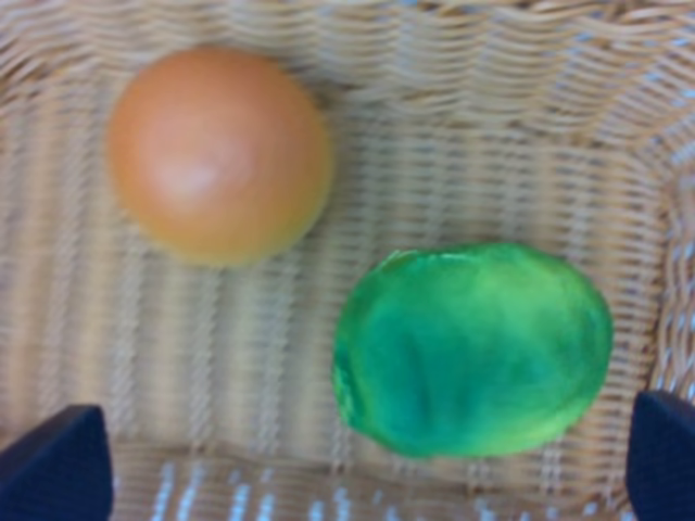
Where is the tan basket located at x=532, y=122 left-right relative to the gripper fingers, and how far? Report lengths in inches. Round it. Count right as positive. 2
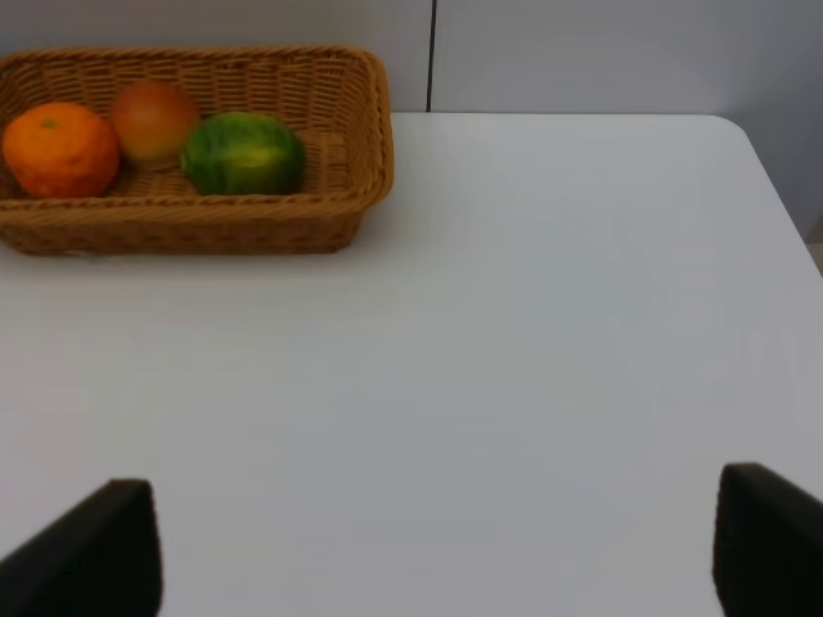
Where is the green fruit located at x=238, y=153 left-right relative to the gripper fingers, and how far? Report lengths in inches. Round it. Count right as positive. -5
